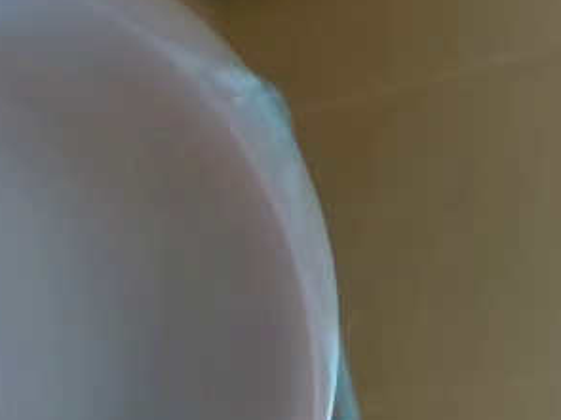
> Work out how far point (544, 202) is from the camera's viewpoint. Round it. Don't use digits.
Twenty-six inches.
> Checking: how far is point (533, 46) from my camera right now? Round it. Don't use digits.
Twenty-seven inches.
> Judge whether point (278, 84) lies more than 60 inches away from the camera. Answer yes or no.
No.
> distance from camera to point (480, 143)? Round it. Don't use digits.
Twenty-seven inches.
